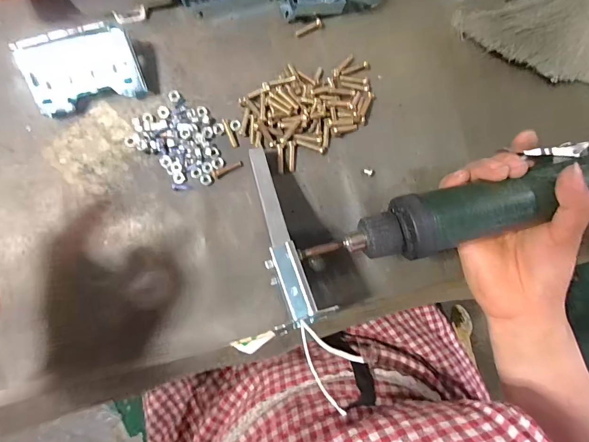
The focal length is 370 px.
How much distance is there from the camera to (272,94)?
0.283 metres

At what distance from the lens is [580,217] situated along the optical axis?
220 mm

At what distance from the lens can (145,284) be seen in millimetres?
287

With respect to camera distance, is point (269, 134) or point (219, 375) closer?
point (269, 134)

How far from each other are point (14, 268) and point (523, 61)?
1.385 ft

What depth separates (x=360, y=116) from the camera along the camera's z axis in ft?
0.936

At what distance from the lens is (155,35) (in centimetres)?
29.3

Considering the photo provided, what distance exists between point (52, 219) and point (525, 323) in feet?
1.138

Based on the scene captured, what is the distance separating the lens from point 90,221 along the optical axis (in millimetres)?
286

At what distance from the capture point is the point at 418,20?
29.7 cm

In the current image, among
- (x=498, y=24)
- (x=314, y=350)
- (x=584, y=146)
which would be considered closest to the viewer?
(x=584, y=146)

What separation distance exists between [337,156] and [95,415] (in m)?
1.011

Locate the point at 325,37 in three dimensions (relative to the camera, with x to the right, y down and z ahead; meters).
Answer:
(0.027, -0.156, 0.300)

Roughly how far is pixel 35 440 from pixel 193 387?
0.816 m

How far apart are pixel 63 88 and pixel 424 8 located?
29.6 cm

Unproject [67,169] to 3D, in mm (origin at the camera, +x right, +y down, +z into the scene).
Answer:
(-170, -40, 289)

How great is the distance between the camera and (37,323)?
0.933ft

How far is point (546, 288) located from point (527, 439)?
0.313ft

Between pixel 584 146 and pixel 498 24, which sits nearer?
pixel 584 146

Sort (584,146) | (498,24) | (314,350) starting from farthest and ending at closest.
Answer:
(314,350), (498,24), (584,146)

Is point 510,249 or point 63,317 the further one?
point 63,317

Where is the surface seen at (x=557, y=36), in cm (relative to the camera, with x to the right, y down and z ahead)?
(21.7, -15.2, 27.5)

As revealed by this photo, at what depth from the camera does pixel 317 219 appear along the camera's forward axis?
289 millimetres
